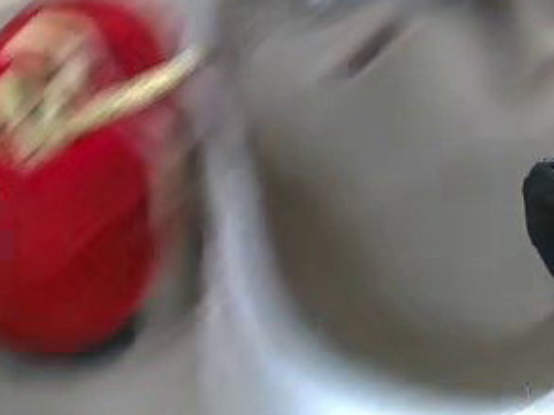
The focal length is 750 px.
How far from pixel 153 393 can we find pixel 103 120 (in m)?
0.071

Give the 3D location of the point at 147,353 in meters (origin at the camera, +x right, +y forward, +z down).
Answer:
(-0.035, 0.203, 0.039)

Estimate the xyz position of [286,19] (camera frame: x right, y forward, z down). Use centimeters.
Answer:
(0.2, 20.0, -5.1)

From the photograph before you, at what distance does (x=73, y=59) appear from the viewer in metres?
0.201

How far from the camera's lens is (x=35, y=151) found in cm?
17.7

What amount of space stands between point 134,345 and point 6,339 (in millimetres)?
35

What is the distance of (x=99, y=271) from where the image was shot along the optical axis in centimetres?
17.5

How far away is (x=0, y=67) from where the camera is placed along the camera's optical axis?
188 millimetres

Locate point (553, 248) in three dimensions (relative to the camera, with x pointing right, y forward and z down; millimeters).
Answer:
(36, 102, 5)

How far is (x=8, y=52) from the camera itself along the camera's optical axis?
193mm

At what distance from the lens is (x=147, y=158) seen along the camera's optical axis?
18.3cm

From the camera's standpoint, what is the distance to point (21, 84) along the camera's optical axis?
0.185m

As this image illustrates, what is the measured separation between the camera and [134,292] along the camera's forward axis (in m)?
0.185

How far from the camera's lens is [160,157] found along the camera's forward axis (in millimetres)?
191
